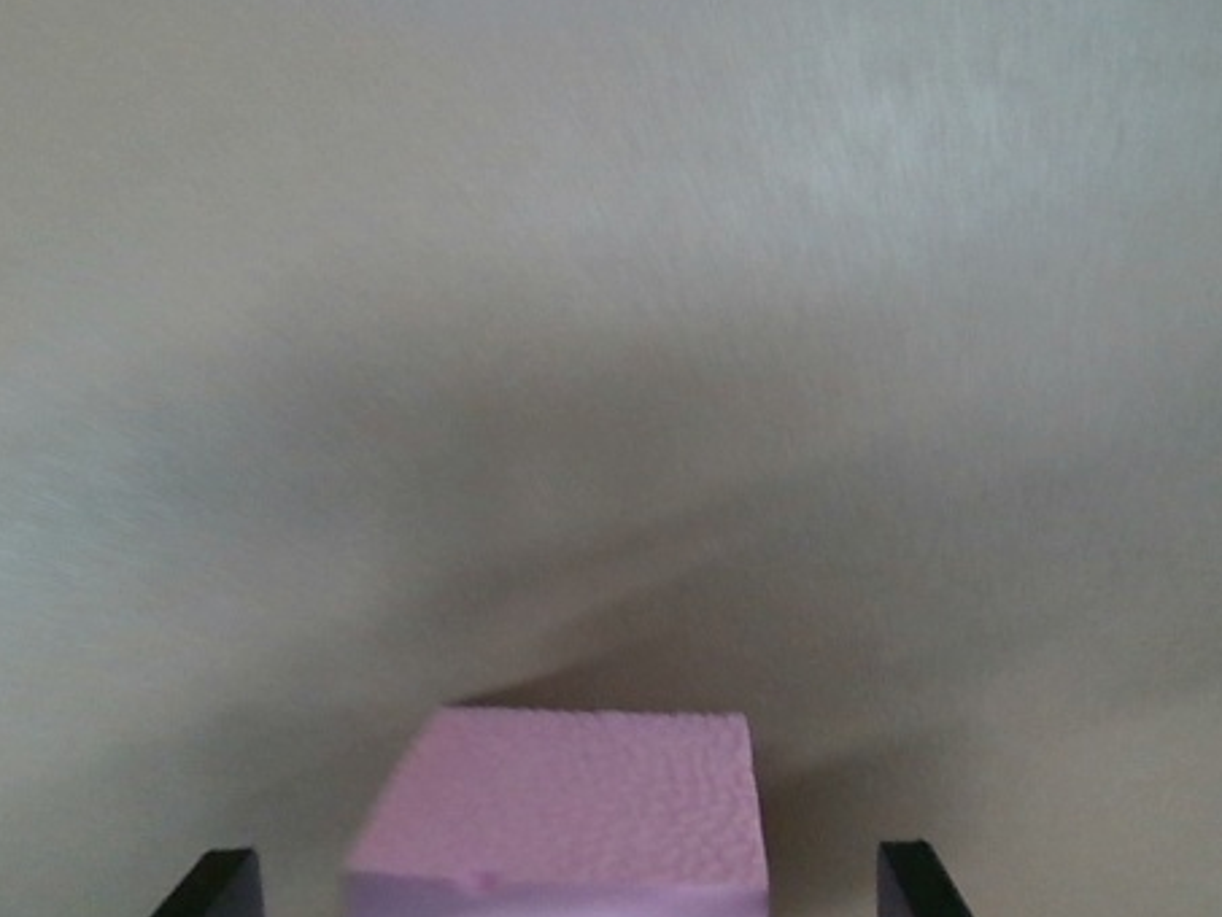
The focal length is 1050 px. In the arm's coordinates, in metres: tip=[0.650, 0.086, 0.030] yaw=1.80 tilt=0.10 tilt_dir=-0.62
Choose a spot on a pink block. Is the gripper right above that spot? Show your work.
Pink block: at (557, 877)
Where the gripper would land: (574, 858)
Offset right in the image ≈ 0.002 m
Offset up in the image ≈ 0.011 m
Image right, in the arm's axes = (cos(yaw), sin(yaw)) = (cos(1.80), sin(1.80)) = (-0.227, 0.974)
Image up, in the arm's axes = (-sin(yaw), cos(yaw)) = (-0.974, -0.227)
Move = offset right × image right + offset up × image up = 0.002 × (-0.227, 0.974) + 0.011 × (-0.974, -0.227) = (-0.011, -0.001) m
Goal = tip + move = (0.650, 0.086) + (-0.011, -0.001) = (0.639, 0.085) m
Distance to move = √((-0.011)² + (-0.001)²) = 0.011 m
Lined up (within 0.02 m)? 0.011 < 0.02, so yes
